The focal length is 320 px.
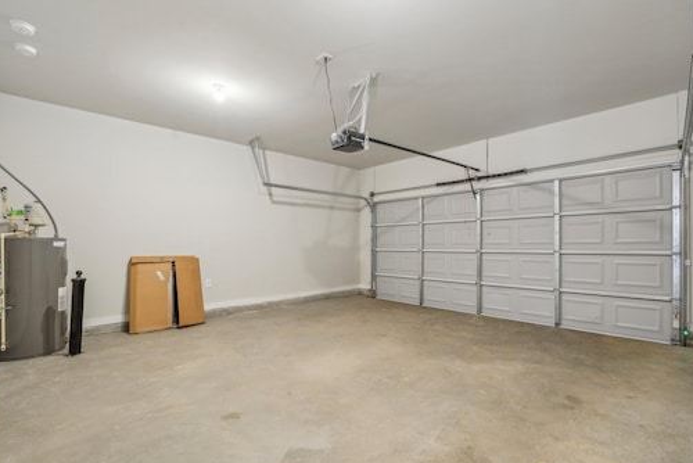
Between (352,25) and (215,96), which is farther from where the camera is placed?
(215,96)

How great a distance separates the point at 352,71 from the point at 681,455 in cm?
367

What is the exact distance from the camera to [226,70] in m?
3.32

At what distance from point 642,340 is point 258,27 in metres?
5.24

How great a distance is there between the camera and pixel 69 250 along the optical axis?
419 centimetres

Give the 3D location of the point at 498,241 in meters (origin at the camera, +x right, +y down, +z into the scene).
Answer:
(2.46, 0.17, 5.05)

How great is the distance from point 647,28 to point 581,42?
0.45 metres

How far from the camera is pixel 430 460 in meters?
1.63

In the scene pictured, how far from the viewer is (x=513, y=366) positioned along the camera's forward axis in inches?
114

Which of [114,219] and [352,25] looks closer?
[352,25]

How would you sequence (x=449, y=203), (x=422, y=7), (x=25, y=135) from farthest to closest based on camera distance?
1. (x=449, y=203)
2. (x=25, y=135)
3. (x=422, y=7)

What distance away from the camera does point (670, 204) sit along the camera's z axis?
11.7ft

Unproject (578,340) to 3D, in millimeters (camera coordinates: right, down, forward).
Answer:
(2802, 1311, 3685)

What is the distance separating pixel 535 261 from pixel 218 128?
16.7 ft

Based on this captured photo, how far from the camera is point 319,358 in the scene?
127 inches

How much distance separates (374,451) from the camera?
67.8 inches

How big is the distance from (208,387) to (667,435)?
3100 mm

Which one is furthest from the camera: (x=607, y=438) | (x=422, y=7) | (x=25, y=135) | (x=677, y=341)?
(x=25, y=135)

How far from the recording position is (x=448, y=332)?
416 centimetres

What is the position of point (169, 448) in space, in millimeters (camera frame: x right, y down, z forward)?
(-974, 1211, 1826)

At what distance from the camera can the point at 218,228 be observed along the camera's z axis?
213 inches

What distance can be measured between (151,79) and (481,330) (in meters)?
4.87

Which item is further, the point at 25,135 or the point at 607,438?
the point at 25,135
